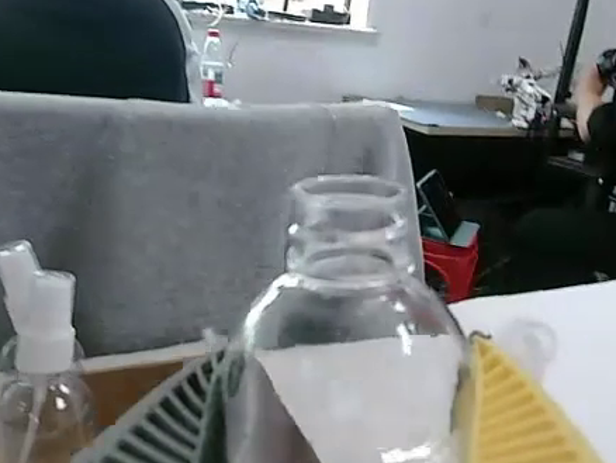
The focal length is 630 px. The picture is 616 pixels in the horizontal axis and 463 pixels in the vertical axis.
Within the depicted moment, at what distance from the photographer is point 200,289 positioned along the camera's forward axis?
52.0 centimetres

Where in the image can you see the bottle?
(346, 307)

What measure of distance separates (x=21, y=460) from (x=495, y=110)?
2.327 meters

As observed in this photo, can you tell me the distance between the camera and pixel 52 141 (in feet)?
1.511

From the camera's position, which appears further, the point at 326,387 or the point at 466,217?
the point at 466,217

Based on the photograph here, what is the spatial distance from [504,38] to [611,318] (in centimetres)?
212.9

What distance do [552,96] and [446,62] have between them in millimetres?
486

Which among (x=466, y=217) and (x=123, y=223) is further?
(x=466, y=217)

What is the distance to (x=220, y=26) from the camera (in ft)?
6.980

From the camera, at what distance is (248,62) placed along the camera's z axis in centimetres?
218.8

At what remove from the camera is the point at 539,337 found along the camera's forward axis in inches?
22.68

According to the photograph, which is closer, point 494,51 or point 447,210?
point 447,210

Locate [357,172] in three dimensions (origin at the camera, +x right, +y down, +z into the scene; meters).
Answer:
(0.047, -0.055, 0.593)

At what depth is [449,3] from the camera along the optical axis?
7.838 feet

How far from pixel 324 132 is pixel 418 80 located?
1992 millimetres

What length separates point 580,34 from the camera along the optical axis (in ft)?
6.576

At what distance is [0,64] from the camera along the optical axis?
756mm

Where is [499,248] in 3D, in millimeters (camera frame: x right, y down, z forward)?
(679, 60, 2235)
